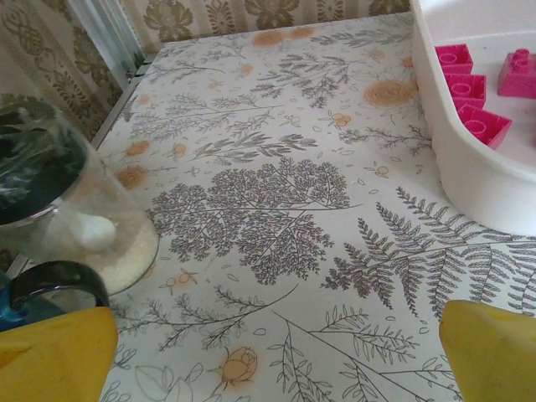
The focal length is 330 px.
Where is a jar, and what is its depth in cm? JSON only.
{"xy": [68, 211], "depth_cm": 16.4}
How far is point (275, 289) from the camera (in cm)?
19.8
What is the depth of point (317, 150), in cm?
26.4
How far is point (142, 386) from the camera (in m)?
0.176
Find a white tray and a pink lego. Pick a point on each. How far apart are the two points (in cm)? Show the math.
White tray: at (488, 183), depth ≈ 16.2 cm
Pink lego: at (517, 73), depth ≈ 24.4 cm
Difference in the image plane ≈ 11.8 cm
Depth difference = 24.4 - 16.2 = 8.2 cm
Total distance = √(difference in the image plane² + depth difference²) = √(11.8² + 8.2²) = 14.4 cm
